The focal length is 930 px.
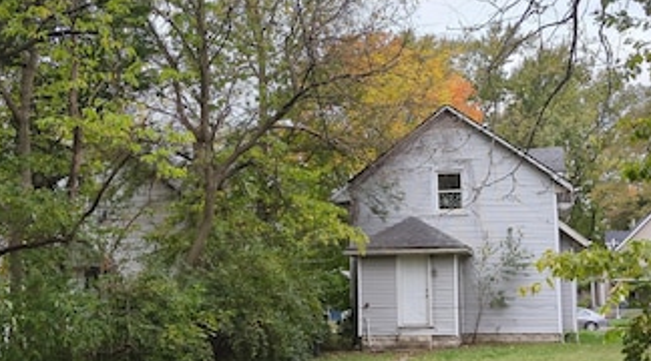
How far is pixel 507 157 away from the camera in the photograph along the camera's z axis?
2431cm

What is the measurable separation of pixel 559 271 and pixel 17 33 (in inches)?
257

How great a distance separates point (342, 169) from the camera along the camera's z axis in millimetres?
24682

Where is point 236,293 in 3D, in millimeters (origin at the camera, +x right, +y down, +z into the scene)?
(-1561, 1971, 16413)

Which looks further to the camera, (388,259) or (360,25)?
(388,259)

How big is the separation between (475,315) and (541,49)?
17969mm

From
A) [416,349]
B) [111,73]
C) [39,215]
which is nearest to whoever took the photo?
[39,215]

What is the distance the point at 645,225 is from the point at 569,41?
4258 centimetres

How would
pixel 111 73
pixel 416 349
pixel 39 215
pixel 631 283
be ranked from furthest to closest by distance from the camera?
1. pixel 416 349
2. pixel 111 73
3. pixel 39 215
4. pixel 631 283

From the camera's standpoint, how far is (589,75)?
25.7ft

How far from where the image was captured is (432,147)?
80.1 ft

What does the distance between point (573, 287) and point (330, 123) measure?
9.67m

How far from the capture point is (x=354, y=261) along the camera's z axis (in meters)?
25.0

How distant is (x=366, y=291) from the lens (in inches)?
950

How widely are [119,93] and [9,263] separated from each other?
16.7 feet

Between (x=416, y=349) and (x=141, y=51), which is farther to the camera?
(x=416, y=349)

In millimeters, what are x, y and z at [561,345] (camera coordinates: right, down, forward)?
(5712, 3990, 22779)

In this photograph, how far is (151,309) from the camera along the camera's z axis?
1447cm

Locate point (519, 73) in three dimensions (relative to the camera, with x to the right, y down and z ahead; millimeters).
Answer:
(1947, -1080, 9258)

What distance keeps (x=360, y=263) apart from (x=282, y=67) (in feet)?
26.3

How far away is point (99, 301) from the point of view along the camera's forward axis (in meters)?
13.8

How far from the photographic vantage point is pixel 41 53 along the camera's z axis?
1400 centimetres

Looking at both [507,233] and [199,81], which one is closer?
[199,81]
